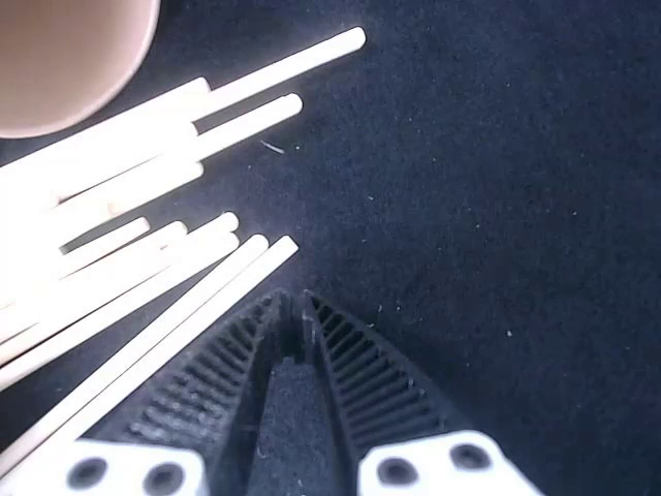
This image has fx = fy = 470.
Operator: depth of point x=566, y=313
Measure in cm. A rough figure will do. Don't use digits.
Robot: Thirteen centimetres
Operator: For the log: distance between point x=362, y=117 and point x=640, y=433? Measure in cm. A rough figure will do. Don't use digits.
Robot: Eleven centimetres
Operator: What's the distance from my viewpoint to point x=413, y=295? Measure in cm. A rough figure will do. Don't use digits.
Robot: Thirteen centimetres
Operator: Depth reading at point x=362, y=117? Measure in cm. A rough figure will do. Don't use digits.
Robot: Fourteen centimetres
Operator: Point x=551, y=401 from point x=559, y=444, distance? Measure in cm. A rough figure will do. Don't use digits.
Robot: One centimetre
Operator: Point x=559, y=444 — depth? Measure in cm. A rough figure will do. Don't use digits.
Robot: Thirteen centimetres
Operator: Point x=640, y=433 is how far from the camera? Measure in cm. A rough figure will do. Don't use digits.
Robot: Twelve centimetres
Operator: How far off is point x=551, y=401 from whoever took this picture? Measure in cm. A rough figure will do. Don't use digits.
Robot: Thirteen centimetres
